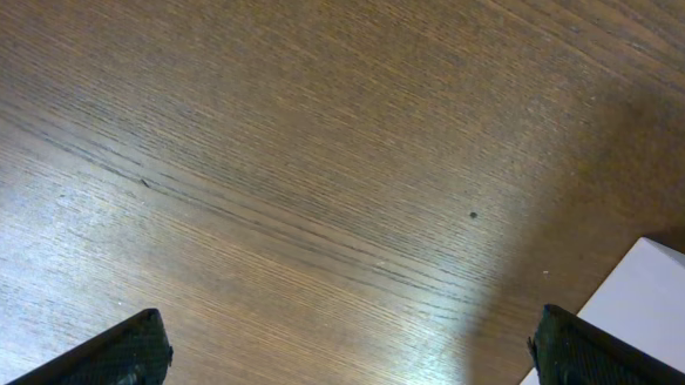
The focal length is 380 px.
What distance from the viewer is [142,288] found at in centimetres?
25.1

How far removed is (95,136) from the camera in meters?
0.215

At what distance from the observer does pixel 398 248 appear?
22.5cm

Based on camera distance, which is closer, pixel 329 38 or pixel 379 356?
pixel 329 38

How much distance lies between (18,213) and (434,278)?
25.8cm

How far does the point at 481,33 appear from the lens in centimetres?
17.9

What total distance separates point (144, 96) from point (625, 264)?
0.282 m

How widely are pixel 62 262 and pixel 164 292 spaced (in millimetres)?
68

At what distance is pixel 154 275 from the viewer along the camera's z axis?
0.247 m

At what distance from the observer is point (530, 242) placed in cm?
21.6

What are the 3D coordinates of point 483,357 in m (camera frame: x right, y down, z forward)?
(0.094, 0.110, 0.249)

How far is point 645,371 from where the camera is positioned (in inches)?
2.39

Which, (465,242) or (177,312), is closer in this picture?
(465,242)

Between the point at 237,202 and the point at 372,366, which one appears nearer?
the point at 237,202

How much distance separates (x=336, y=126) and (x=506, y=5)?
99mm

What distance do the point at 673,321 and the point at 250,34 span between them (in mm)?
240

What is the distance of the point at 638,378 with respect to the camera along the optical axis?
0.199 feet

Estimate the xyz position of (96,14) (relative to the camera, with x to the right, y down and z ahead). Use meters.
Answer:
(-0.122, -0.088, 0.191)

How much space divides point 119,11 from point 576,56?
224 millimetres

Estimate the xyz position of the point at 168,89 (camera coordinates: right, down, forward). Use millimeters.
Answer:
(-91, -54, 202)

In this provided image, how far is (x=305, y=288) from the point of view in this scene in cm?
24.1
